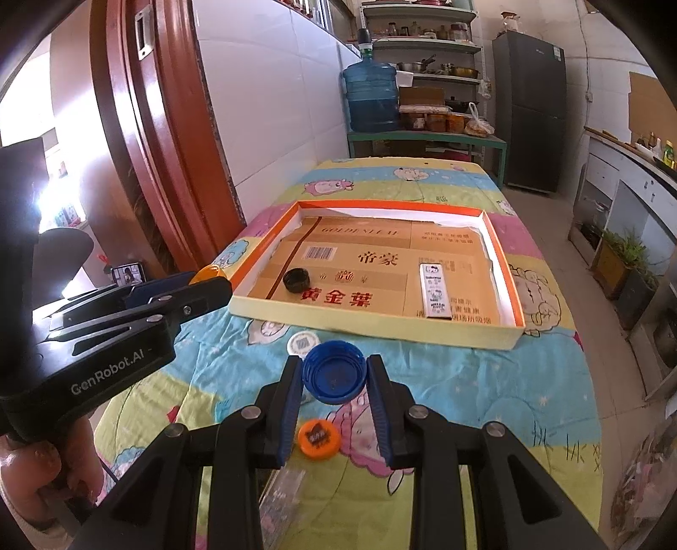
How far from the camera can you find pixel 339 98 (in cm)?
95.8

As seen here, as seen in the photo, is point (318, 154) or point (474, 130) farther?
point (474, 130)

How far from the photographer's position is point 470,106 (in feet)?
2.942

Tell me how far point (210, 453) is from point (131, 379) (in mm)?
39

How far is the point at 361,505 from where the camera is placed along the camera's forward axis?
131 mm

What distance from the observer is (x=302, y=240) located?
361 mm

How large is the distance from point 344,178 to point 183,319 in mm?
561

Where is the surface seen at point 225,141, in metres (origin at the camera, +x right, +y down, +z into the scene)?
(-0.192, -0.268, 0.364)

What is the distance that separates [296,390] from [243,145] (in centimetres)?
47.3

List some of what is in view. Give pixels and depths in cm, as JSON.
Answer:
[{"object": "white QR-labelled cap", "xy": [301, 343], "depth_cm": 22.7}, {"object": "blue cap", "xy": [334, 372], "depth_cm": 11.9}, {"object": "orange QR-labelled cap", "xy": [318, 438], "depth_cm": 16.1}]

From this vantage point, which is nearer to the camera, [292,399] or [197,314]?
[292,399]

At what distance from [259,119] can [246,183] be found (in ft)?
0.512

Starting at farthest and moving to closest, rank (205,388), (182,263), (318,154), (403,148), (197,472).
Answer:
(403,148) > (318,154) > (182,263) > (205,388) > (197,472)

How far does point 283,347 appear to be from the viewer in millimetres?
239

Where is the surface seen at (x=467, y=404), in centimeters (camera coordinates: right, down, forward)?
(10.3, 8.5, 17.2)

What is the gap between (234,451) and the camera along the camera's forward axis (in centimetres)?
6.1

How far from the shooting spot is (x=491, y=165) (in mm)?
1954

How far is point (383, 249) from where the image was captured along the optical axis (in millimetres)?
323
